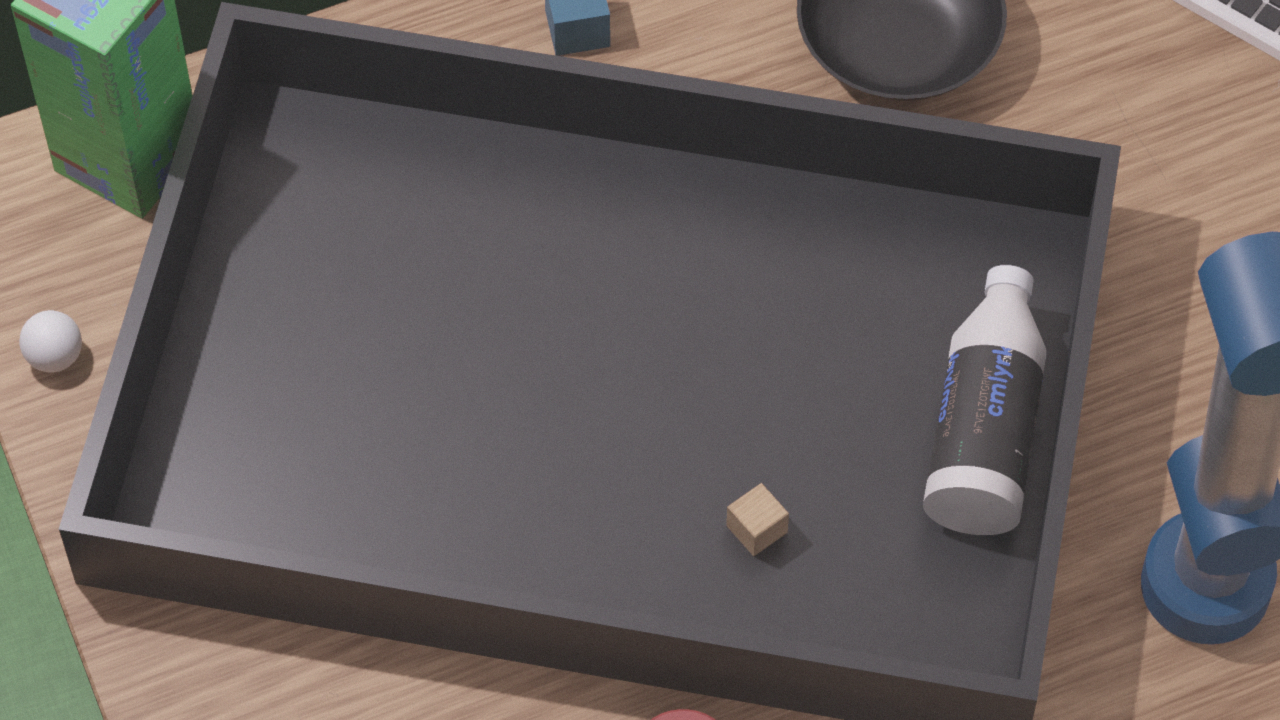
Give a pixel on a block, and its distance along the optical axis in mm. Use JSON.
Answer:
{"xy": [578, 25], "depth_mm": 2416}

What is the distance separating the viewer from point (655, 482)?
2274 millimetres

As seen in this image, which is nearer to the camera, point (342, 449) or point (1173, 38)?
point (342, 449)

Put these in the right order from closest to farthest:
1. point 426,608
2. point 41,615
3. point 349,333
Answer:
point 426,608
point 349,333
point 41,615

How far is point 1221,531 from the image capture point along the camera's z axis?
6.891 ft

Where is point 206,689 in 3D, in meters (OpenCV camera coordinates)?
(-0.267, 0.203, 2.205)

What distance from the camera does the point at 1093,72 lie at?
2434mm

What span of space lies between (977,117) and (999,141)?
0.102 meters

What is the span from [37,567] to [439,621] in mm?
967

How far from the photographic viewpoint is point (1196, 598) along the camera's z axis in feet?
7.208

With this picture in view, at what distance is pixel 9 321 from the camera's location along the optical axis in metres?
2.337

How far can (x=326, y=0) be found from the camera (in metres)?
2.809

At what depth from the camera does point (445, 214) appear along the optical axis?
2374 millimetres

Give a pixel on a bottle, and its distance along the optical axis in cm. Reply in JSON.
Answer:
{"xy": [988, 411], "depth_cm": 222.9}

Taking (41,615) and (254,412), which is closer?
(254,412)

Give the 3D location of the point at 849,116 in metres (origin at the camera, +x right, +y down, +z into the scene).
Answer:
(0.136, -0.158, 2.326)

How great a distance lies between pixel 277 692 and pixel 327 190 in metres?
0.365

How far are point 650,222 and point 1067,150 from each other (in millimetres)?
279

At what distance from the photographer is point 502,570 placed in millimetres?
2243
